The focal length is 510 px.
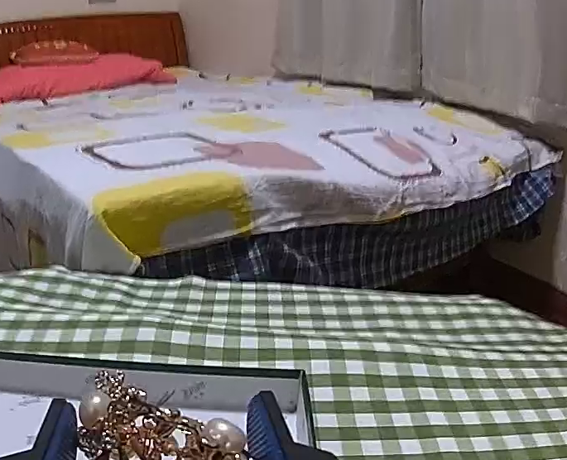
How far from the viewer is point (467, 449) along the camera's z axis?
0.32 m

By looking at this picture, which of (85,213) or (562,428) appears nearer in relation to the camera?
(562,428)

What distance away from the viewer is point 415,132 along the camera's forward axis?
1.25 metres

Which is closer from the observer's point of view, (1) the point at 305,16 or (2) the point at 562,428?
(2) the point at 562,428

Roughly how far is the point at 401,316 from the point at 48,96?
72.65 inches

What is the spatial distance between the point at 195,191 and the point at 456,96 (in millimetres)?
1294

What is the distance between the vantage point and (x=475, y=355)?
434 mm

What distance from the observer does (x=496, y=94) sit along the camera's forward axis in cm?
150.6

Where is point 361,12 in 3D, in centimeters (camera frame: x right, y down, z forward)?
(33.4, -82.8, 181.8)

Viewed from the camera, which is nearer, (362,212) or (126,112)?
(362,212)

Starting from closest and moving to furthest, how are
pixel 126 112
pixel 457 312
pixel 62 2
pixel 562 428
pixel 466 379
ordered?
pixel 562 428 < pixel 466 379 < pixel 457 312 < pixel 126 112 < pixel 62 2

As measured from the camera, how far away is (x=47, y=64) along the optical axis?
6.664ft

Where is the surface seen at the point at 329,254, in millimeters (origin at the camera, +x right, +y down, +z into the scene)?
(77, 39, 838)

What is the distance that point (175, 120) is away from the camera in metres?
1.11

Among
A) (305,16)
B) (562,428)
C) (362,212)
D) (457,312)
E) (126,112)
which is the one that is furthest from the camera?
(305,16)

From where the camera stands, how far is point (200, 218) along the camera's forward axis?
2.132 feet

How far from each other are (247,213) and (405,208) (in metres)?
0.38

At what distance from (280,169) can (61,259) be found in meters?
0.35

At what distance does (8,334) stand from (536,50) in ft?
5.05

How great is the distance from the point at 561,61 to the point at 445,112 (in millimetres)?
434

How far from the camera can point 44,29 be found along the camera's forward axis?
2289mm

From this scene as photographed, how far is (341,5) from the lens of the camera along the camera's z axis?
1864 millimetres

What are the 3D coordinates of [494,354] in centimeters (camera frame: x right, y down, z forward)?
(20.4, 10.8, 43.9)
